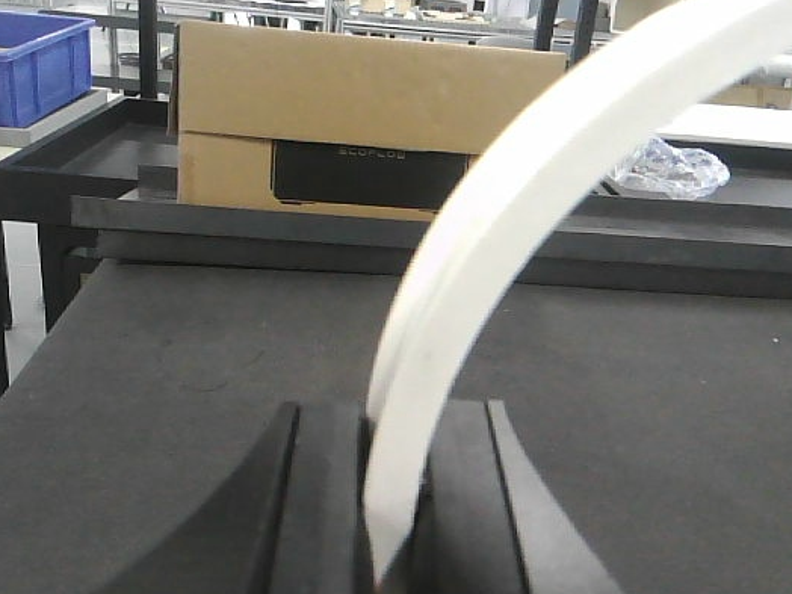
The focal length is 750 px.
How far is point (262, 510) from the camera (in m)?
0.077
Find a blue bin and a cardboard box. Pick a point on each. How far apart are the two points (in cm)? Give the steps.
Blue bin: pixel (6, 68), depth ≈ 134.2 cm
Cardboard box: pixel (298, 121), depth ≈ 87.5 cm
Offset in the image plane ≈ 58.9 cm
Depth offset = 134.2 − 87.5 = 46.7 cm
Total distance = √(offset in the image plane² + depth offset²) = √(58.9² + 46.7²) = 75.2 cm
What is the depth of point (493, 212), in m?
0.081
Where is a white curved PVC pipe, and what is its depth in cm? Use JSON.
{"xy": [705, 41], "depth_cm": 7.9}
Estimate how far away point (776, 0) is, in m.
0.079
